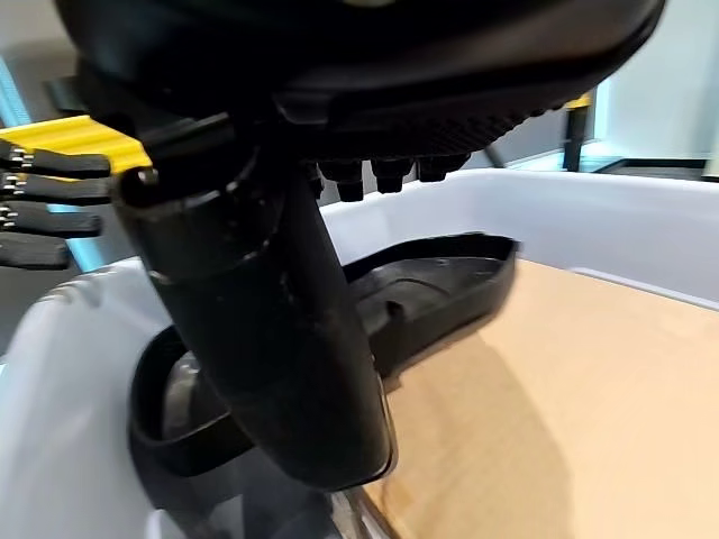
Euclidean point <209, 336>–point <463, 446> (centimeters)	13.6
measured distance point <510, 292> to point <465, 405> (centimeters)	11.6
3D distance between point <281, 460> and point <307, 188> (centimeters)	6.4
depth at point <281, 460> (centimeters)	8.2
z offset point <465, 405> from point <209, 336> (centimeters)	11.3
point <307, 188> z distance from camera (centimeters)	6.3
